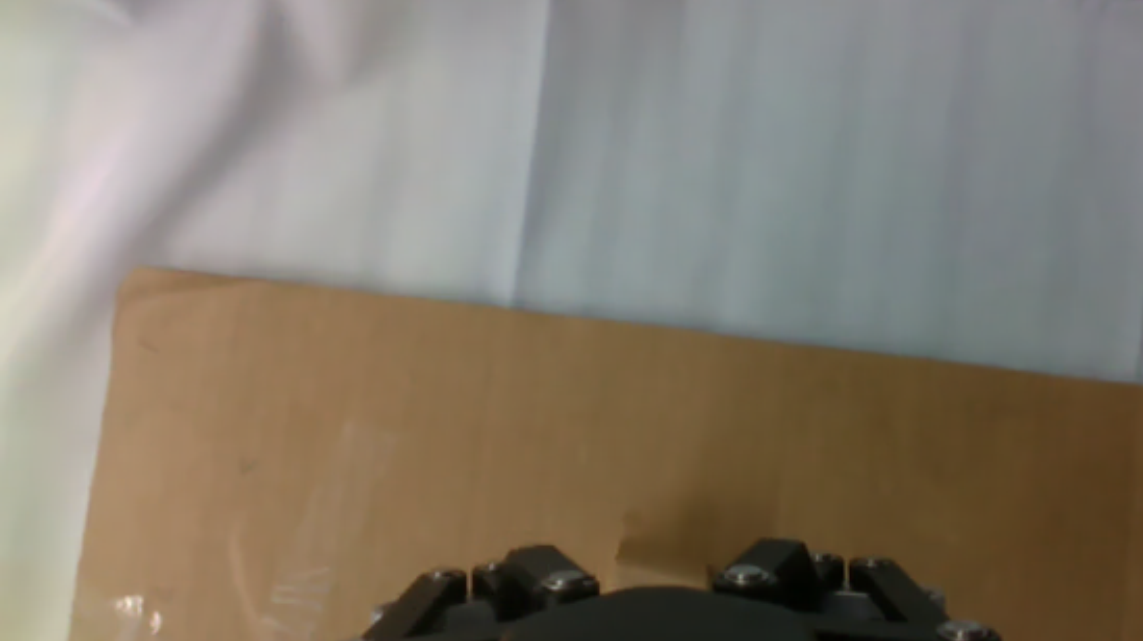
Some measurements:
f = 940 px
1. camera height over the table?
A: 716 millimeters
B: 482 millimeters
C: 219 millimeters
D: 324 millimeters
D
